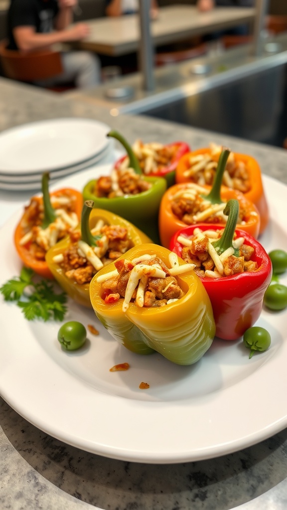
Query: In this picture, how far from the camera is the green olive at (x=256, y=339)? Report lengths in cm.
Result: 49.6 centimetres
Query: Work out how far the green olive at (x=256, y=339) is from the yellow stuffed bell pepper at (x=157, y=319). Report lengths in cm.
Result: 9.2 centimetres
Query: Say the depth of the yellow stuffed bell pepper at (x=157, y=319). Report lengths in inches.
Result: 17.8 inches
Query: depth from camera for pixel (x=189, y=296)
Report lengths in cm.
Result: 45.7 centimetres
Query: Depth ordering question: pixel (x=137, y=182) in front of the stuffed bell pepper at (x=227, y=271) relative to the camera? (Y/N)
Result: N
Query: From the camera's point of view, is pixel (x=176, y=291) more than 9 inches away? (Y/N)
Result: Y
